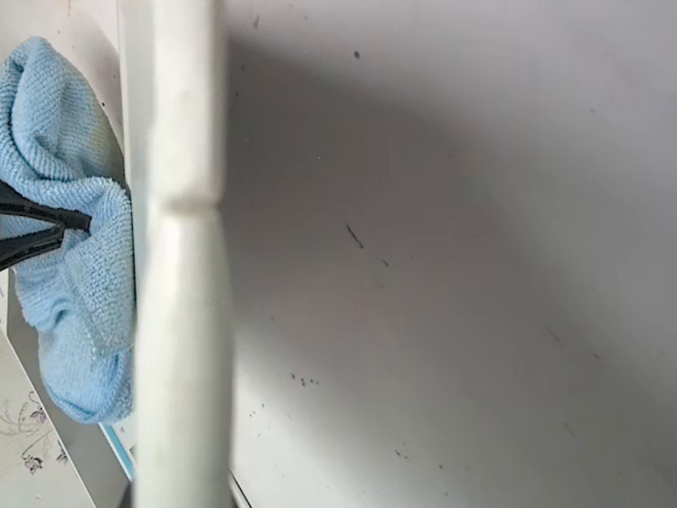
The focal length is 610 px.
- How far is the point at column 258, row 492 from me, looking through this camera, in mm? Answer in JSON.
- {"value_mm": 351}
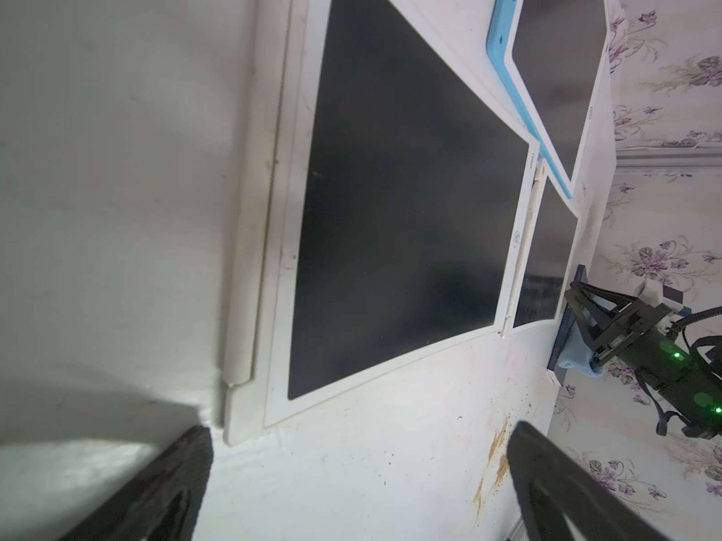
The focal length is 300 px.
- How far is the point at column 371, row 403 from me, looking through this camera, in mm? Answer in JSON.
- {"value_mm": 159}
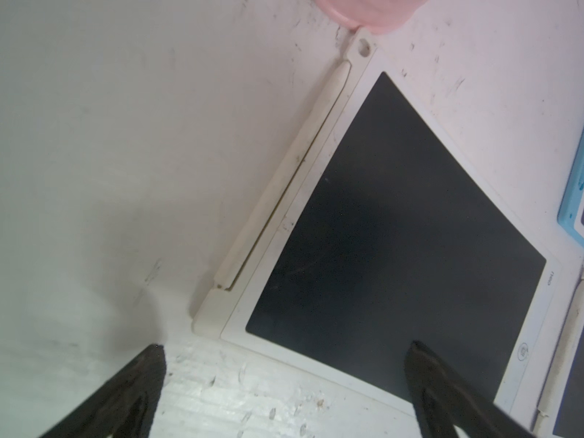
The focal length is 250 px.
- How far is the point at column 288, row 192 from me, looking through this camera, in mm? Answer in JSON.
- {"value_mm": 119}
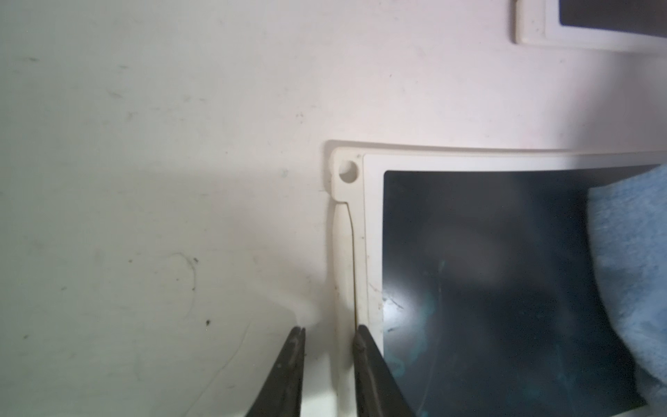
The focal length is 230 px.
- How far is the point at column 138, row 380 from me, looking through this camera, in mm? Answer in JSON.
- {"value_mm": 77}
